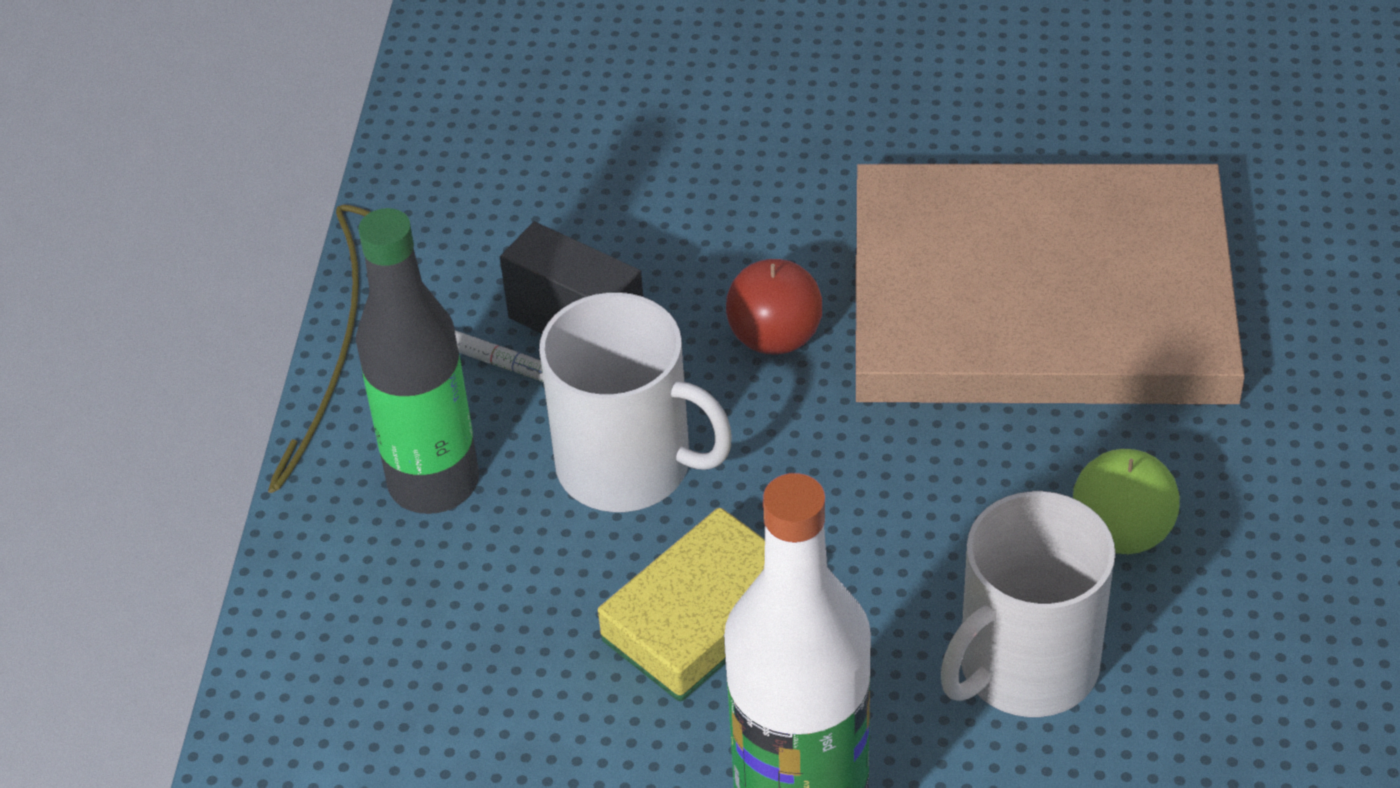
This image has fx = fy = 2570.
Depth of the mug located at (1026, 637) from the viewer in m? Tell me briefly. Measured from the camera, the mug located at (1026, 637) is 1.46 m away.
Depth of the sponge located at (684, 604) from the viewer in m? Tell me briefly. Measured from the camera, the sponge located at (684, 604) is 1.54 m away.
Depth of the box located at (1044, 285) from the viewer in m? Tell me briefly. Measured from the camera, the box located at (1044, 285) is 1.71 m away.
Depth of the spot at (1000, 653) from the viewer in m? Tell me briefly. Measured from the camera, the spot at (1000, 653) is 1.48 m away.
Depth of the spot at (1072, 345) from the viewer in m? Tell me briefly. Measured from the camera, the spot at (1072, 345) is 1.67 m away.
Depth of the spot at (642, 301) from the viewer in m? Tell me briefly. Measured from the camera, the spot at (642, 301) is 1.60 m away.
